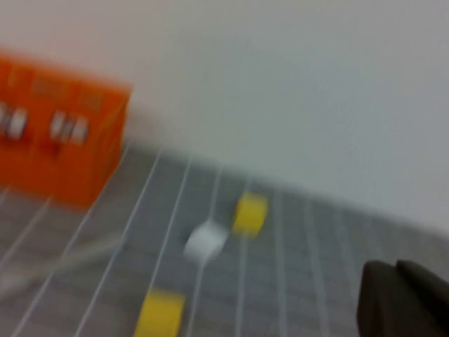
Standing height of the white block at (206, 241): 2.7cm
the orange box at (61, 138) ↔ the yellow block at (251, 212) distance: 24.3cm
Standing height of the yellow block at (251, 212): 3.3cm
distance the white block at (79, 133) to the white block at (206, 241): 18.1cm
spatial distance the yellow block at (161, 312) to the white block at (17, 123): 30.2cm
